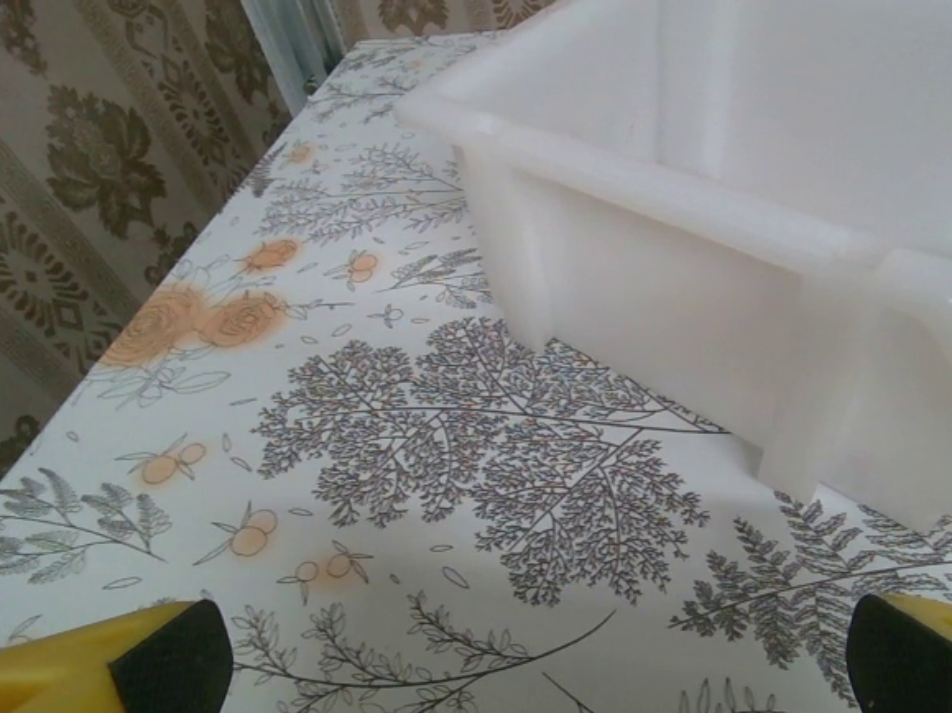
measured fingertip distance to the white bin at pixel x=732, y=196 (centimeters) = 8.8
